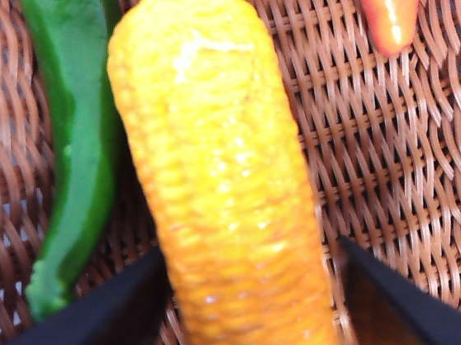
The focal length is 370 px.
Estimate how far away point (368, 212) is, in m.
0.15
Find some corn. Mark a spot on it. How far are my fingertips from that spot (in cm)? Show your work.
Where the fingertips would meet: pixel (259, 248), depth ≈ 12.3 cm
Corn: pixel (221, 183), depth ≈ 9.5 cm
Forward = object depth - fingertip depth = 9.5 - 12.3 = -2.8 cm
Right of the fingertips ≈ -1.0 cm
Down from the fingertips ≈ -2.3 cm
Total distance = √(forward² + right² + down²) = √((-2.8)² + (-1.0)² + (-2.3)²) = 3.8 cm
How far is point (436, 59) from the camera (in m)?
0.14
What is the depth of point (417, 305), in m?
0.08
